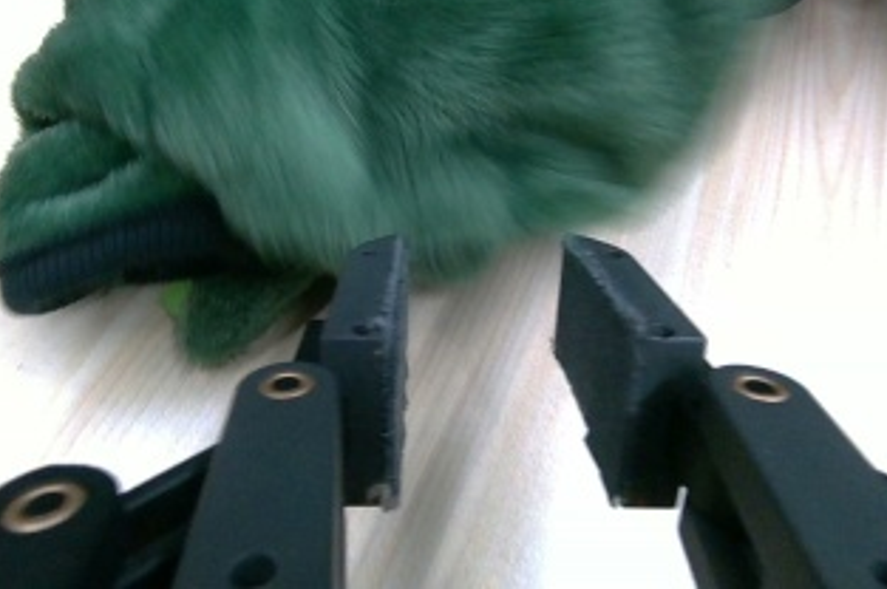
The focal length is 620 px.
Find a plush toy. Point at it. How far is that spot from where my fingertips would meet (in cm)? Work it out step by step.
Where the fingertips would meet: pixel (483, 290), depth ≈ 11.4 cm
Plush toy: pixel (318, 80), depth ≈ 13.3 cm
Forward = object depth - fingertip depth = 13.3 - 11.4 = 1.9 cm
Right of the fingertips ≈ -3.4 cm
Down from the fingertips ≈ -4.4 cm
Distance = √(forward² + right² + down²) = √(1.9² + (-3.4)² + (-4.4)²) = 5.9 cm
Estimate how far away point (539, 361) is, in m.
0.150
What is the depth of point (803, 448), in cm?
6.0
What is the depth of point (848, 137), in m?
0.210
